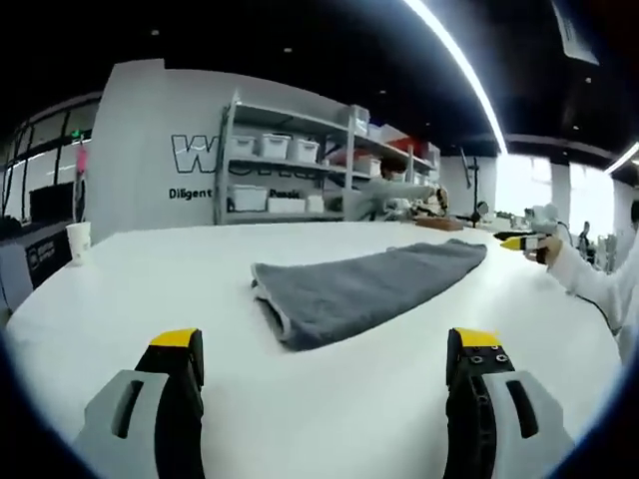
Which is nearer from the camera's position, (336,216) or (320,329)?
(320,329)

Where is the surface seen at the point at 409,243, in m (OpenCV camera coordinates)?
(0.286, 0.016, 0.658)

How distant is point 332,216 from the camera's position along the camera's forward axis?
2647 millimetres

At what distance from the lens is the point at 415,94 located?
268.9 centimetres

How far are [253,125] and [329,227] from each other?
212.9 centimetres

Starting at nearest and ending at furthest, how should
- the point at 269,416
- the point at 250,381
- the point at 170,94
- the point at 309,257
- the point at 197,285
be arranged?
the point at 269,416 < the point at 250,381 < the point at 197,285 < the point at 309,257 < the point at 170,94

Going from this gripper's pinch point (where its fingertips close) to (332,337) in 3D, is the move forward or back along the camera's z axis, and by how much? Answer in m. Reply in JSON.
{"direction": "forward", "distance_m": 0.046}

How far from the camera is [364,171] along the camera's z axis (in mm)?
3289

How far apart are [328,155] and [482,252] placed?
9.599ft

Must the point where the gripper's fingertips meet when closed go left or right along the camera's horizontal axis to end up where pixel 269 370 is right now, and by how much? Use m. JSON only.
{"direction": "left", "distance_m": 0.037}

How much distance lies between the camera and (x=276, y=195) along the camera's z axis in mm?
2743

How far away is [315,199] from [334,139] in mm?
1109

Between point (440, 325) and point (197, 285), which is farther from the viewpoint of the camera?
point (197, 285)

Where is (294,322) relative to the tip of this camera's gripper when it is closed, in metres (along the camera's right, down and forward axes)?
(-0.023, 0.023, 0.051)

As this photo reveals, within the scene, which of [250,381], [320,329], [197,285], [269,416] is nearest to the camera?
[269,416]

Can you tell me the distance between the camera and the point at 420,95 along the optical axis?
8.844 feet

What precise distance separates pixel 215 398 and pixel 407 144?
5408mm

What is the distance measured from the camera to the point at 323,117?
2943 millimetres

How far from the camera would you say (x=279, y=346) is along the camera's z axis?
0.520ft

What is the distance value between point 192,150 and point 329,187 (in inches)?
80.53

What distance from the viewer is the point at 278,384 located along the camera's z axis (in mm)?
116

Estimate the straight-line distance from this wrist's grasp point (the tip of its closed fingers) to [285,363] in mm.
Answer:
54

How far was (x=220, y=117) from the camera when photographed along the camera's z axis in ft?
6.767

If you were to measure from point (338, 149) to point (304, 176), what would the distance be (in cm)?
78.3

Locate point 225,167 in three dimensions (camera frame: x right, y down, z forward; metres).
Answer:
(-0.892, -0.655, 1.707)

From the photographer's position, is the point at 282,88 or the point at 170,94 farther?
the point at 282,88

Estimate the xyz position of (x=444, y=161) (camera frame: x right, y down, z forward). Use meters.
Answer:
(3.647, -2.334, 5.287)
